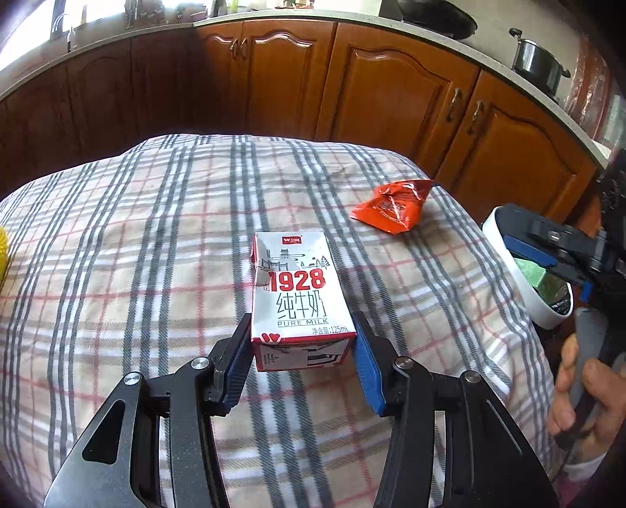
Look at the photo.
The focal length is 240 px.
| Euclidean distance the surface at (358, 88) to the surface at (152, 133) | 1.162 metres. |
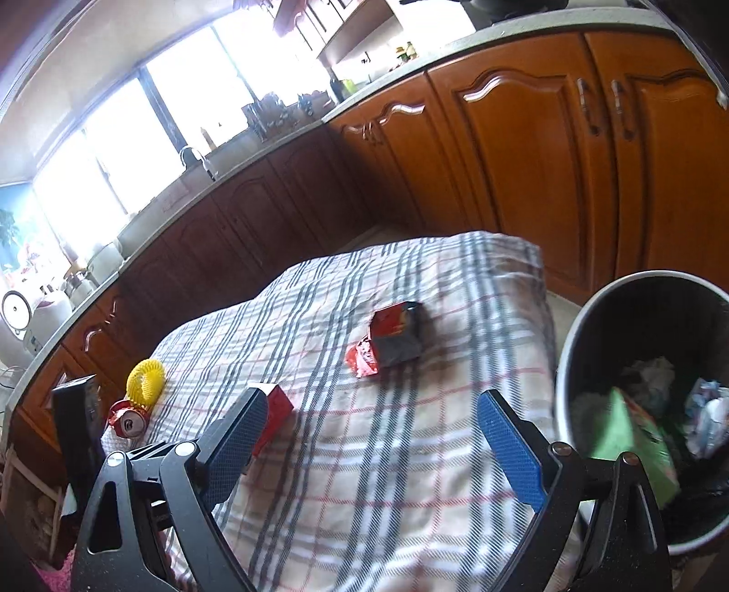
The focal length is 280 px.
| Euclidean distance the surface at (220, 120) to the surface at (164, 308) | 1.390 metres. |
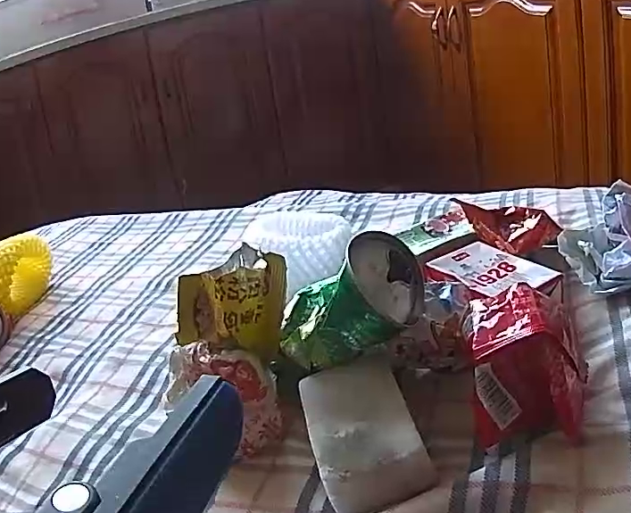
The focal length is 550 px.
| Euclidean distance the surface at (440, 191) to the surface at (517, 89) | 0.522 metres. |
